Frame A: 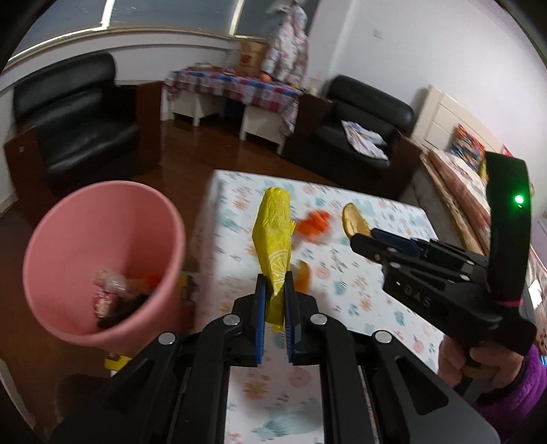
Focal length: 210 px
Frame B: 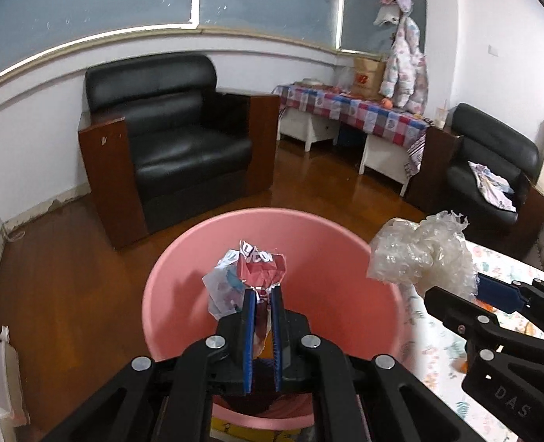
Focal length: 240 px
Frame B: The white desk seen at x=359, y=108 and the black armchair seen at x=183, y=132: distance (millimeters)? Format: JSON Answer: {"estimate_mm": 1135}
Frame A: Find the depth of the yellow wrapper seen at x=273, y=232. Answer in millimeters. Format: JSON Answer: {"estimate_mm": 130}
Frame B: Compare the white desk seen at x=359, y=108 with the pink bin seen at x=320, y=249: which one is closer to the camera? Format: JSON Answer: {"estimate": "pink bin"}
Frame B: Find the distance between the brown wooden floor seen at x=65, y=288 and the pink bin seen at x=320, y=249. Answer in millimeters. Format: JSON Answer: {"estimate_mm": 1008}
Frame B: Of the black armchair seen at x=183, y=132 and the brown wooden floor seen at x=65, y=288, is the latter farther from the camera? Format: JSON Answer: {"estimate": false}
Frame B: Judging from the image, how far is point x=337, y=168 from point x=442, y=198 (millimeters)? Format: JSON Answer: {"estimate_mm": 818}
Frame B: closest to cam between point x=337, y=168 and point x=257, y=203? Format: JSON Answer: {"estimate": "point x=257, y=203"}
